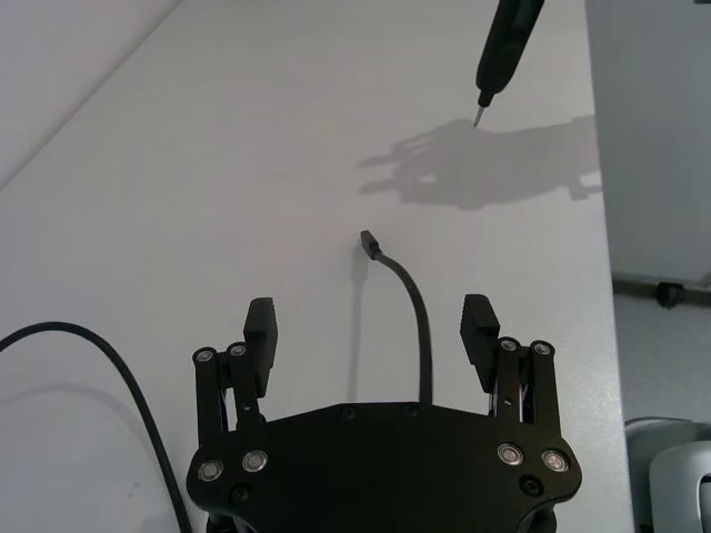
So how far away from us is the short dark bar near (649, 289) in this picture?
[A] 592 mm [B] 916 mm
B
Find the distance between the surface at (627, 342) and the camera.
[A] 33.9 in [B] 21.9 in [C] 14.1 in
A
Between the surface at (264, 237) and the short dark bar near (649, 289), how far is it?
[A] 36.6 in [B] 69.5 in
A
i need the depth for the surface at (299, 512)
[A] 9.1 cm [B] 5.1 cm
A
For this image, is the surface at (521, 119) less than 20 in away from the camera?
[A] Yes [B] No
A
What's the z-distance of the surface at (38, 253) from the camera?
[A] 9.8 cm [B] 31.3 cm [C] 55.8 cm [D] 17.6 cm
B
